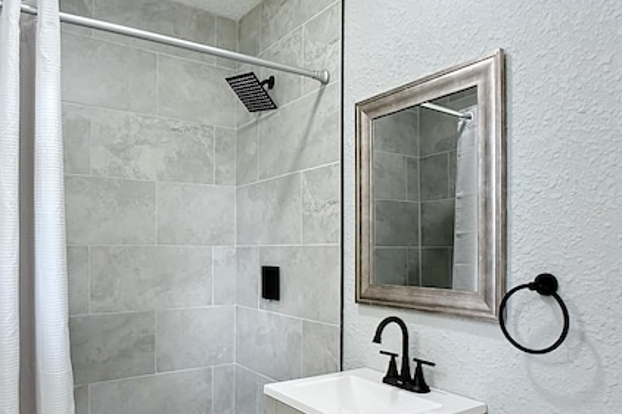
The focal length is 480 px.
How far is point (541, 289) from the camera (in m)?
1.146
